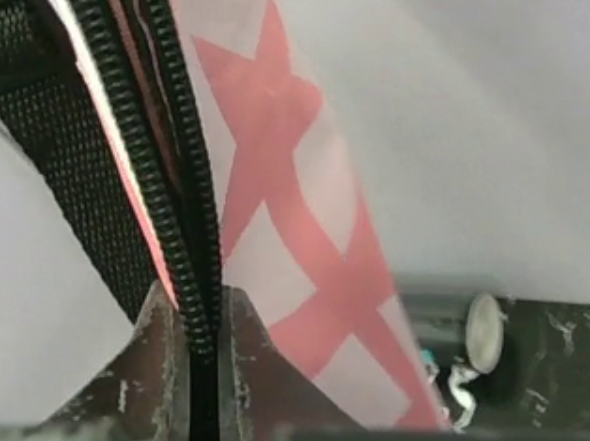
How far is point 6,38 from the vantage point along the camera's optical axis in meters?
0.122

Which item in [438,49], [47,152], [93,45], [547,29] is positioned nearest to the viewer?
[93,45]

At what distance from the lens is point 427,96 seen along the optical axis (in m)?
0.519

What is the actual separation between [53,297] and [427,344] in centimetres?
41.1

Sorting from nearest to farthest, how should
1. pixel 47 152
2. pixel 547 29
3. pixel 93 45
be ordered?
pixel 93 45, pixel 47 152, pixel 547 29

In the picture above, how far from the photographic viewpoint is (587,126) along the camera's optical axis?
0.492 m

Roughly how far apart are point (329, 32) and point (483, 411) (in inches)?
13.64

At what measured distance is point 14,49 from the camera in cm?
12.3

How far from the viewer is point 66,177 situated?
0.143 m

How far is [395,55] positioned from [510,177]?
0.134 m

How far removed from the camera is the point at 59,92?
0.434 feet

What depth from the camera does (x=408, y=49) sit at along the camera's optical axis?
0.489 m

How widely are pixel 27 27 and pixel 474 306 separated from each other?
55.6cm

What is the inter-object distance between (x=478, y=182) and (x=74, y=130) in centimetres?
47.5

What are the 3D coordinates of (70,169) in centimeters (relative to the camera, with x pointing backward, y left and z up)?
(-14.2, 4.5, 1.0)

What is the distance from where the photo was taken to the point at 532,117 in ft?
1.647

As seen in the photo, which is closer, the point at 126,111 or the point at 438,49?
the point at 126,111

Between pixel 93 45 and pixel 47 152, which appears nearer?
pixel 93 45

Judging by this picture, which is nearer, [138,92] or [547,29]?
[138,92]

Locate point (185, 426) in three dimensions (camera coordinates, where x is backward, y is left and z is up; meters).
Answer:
(-0.084, 0.013, -0.024)

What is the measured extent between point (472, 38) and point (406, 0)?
0.047 metres

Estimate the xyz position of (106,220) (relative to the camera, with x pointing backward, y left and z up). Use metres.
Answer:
(-0.148, 0.039, 0.000)

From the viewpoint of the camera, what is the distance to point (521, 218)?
594mm
